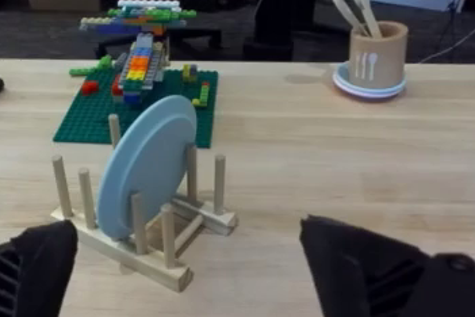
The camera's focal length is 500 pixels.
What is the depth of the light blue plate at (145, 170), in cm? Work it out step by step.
Physical span ≈ 10.9 cm
Edge pixels: (111, 237), (181, 97)
Span in pixels = sqrt((181 - 111)^2 + (237 - 97)^2) = 157 px
Depth = focal length * physical span / span in pixels = 500 * 10.9 / 157 = 34.7 cm
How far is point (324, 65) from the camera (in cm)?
62.4
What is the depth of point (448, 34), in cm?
266.8
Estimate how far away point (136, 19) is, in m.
0.507
